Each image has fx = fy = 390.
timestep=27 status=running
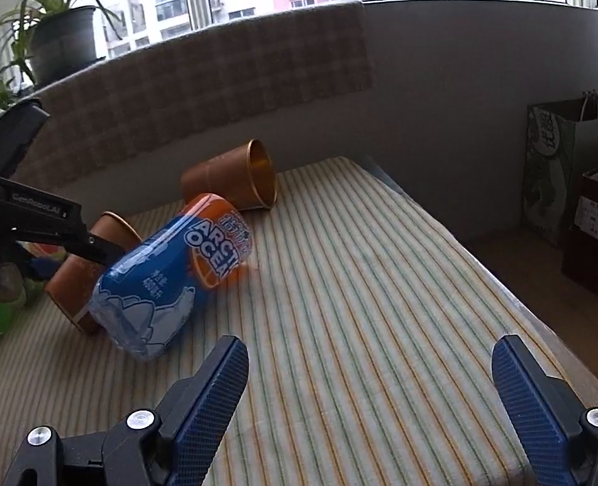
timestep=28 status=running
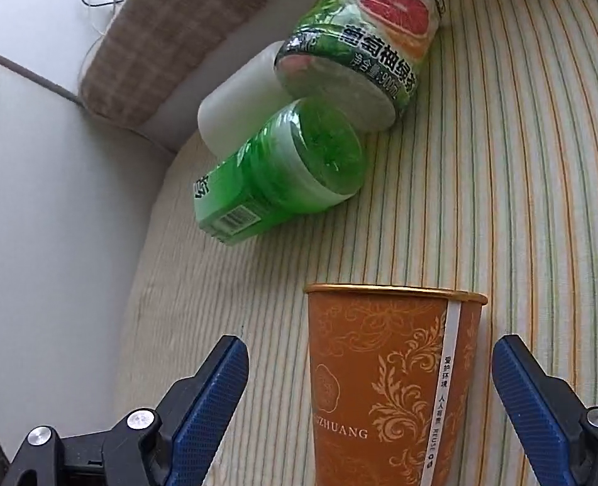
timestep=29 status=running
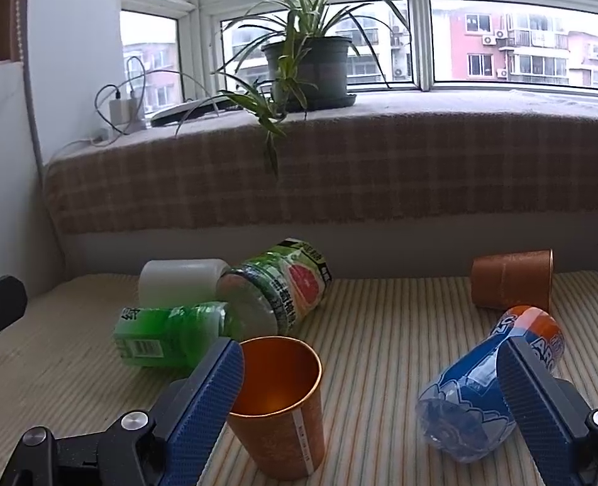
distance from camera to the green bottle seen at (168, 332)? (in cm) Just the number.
32.2
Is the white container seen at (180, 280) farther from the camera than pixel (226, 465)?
Yes
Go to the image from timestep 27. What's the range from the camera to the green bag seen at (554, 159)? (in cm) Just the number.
52.4
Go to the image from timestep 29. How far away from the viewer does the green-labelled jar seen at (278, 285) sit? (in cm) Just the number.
34.3
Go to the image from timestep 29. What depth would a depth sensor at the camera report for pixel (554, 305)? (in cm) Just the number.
34.6
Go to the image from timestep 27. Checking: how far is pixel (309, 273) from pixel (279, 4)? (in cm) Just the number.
109.8
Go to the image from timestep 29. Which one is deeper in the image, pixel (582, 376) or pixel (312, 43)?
pixel (312, 43)
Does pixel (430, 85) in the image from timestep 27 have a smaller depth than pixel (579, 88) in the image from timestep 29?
Yes
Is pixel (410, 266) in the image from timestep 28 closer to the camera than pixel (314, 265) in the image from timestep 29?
Yes
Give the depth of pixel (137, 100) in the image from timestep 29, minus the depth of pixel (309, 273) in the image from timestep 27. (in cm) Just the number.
43.9
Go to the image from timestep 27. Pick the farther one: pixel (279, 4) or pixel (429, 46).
pixel (279, 4)
